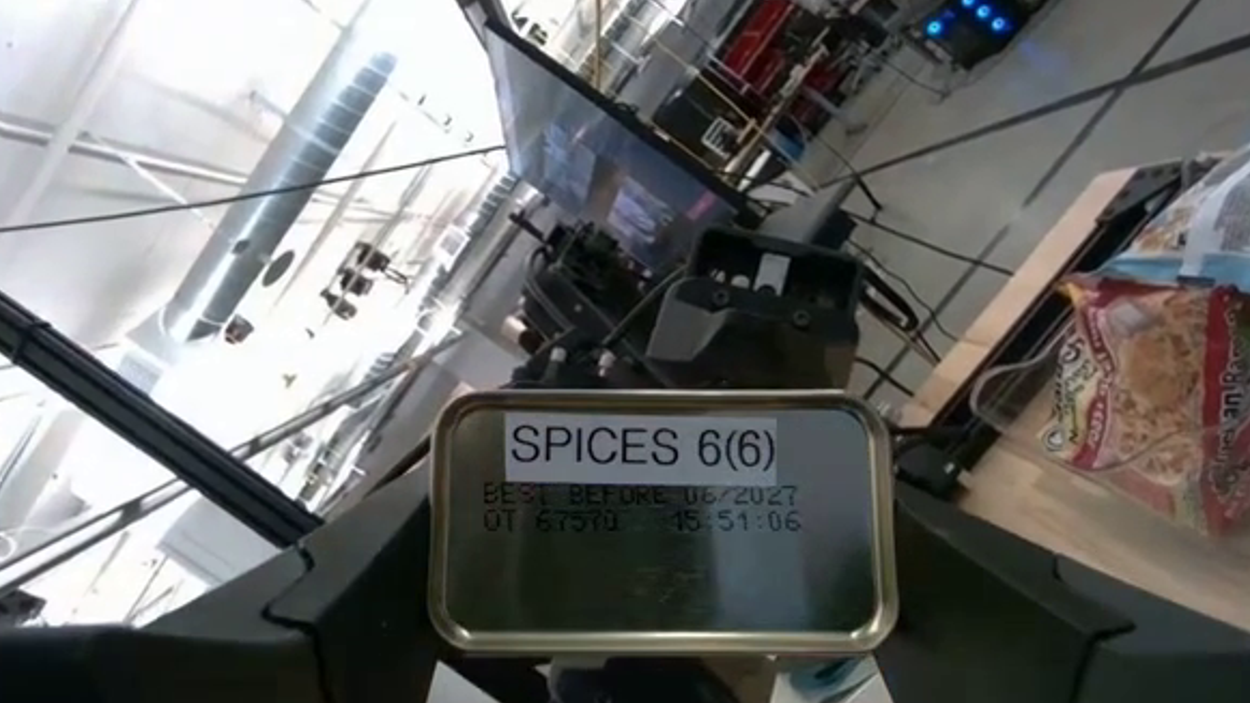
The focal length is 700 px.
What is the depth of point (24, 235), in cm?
257.4
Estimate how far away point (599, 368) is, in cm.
31.3
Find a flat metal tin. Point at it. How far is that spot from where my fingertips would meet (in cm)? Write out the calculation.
Where the fingertips would meet: pixel (655, 494), depth ≈ 10.9 cm
Flat metal tin: pixel (665, 519), depth ≈ 8.7 cm
Ahead = object depth - fingertip depth = 8.7 - 10.9 = -2.2 cm
Right of the fingertips ≈ -0.1 cm
Down from the fingertips ≈ -0.1 cm
Straight-line distance = sqrt(ahead^2 + right^2 + down^2) = sqrt((-2.2)^2 + (-0.1)^2 + (-0.1)^2) = 2.2 cm
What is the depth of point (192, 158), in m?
3.22
